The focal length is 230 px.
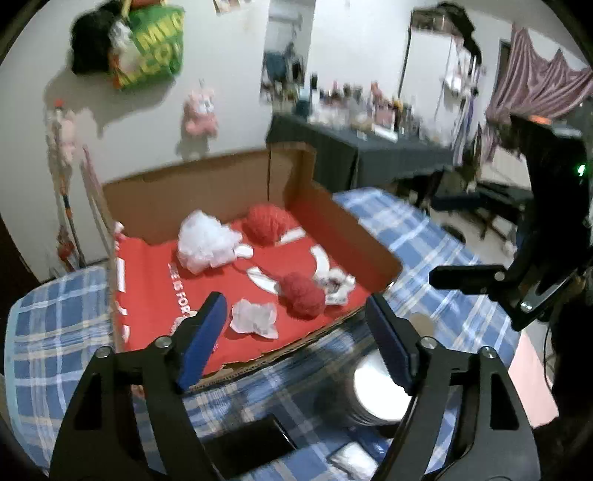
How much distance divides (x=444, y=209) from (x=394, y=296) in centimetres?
18.1

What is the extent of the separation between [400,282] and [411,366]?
326 mm

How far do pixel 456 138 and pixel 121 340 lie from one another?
2.448 meters

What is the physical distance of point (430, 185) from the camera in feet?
5.123

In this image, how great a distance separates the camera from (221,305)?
10.9 centimetres

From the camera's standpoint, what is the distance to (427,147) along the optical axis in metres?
1.132

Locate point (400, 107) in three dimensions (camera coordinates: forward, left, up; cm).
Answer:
(140.2, -79.8, 97.4)

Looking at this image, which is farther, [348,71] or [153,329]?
[348,71]

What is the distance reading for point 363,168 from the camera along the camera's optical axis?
0.872 m

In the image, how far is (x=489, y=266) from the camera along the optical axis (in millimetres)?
101

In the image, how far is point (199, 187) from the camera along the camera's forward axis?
336 mm

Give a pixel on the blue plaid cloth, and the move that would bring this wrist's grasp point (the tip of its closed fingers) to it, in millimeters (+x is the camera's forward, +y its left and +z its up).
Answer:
[426, 236], offset (326, -297, 33)

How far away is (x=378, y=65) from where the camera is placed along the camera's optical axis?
133.1 centimetres

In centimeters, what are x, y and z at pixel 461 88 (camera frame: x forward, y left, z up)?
(112.5, -129.0, 114.3)

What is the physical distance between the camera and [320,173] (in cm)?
102.4

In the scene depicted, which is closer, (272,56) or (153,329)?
(153,329)

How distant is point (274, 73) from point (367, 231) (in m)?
3.848

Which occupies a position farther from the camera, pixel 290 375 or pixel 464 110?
pixel 464 110
